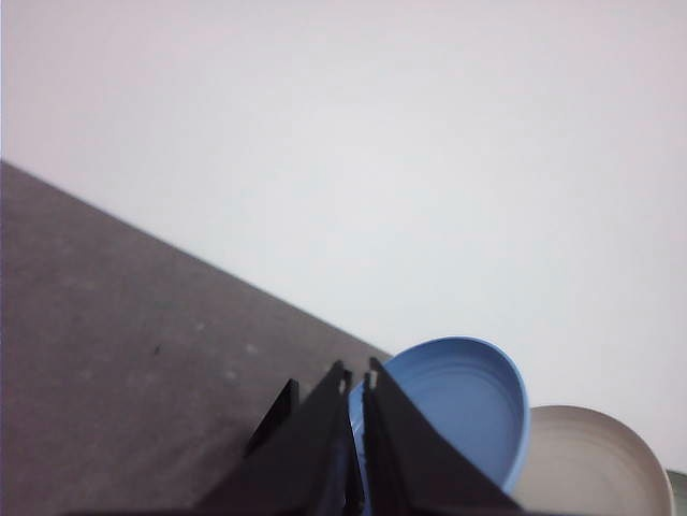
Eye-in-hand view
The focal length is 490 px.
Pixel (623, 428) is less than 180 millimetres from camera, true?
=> no
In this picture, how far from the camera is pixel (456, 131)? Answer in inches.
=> 29.0 inches
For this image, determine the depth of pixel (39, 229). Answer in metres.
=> 0.560 metres
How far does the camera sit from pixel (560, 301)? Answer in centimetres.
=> 84.0 centimetres
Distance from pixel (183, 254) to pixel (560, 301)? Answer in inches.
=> 24.5 inches
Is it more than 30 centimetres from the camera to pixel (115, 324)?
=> yes
